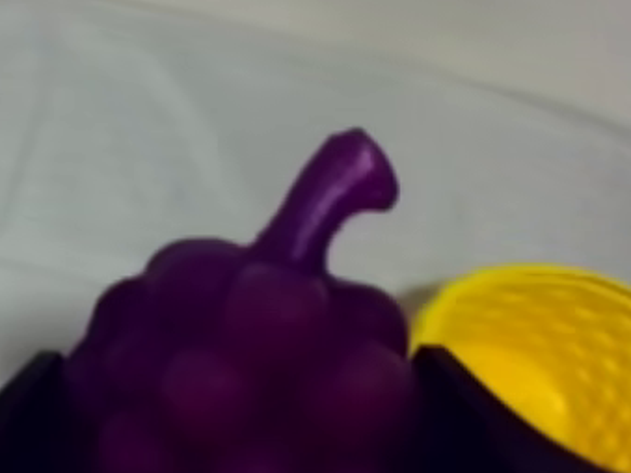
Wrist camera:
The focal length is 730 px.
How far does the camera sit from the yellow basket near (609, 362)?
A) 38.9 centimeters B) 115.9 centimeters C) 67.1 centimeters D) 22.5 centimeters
A
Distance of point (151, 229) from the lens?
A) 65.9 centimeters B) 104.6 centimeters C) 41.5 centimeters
C
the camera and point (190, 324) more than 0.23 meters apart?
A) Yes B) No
B
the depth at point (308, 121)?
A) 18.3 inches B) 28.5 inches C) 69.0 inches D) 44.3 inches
A
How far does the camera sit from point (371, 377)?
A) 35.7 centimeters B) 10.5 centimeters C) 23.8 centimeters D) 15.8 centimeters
B
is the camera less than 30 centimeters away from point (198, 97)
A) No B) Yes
A
